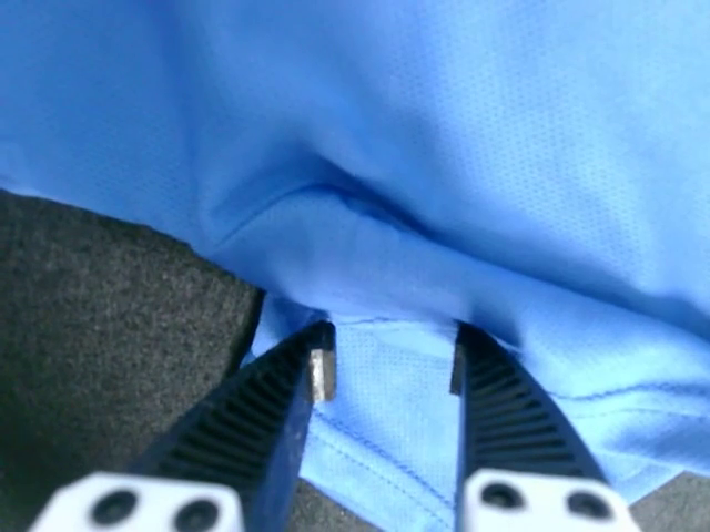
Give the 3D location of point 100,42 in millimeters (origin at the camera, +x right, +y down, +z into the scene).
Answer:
(-53, -46, 108)

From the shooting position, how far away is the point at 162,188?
0.395 feet

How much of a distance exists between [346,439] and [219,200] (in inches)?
3.10

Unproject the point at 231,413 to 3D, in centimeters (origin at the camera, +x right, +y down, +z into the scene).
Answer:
(-2.2, 2.9, 9.5)

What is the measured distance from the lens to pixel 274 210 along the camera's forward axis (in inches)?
4.60

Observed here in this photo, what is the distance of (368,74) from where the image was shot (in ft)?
0.353

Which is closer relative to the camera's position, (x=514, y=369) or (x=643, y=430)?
(x=514, y=369)

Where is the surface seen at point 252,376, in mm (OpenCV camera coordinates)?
(-20, 25, 106)

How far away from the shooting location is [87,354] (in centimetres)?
14.2

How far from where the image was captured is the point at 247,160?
0.113 meters

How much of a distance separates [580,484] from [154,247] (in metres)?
0.109

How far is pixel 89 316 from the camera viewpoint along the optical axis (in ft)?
0.453

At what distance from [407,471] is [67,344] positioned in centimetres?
10.5

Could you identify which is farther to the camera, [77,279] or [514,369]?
[77,279]

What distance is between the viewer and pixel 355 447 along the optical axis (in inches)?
5.82

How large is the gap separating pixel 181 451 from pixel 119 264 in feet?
0.215

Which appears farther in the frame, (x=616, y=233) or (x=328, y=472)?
(x=328, y=472)

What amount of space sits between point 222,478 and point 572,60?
10.8 centimetres

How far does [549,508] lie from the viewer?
0.239 ft

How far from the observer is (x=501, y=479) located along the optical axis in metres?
0.077
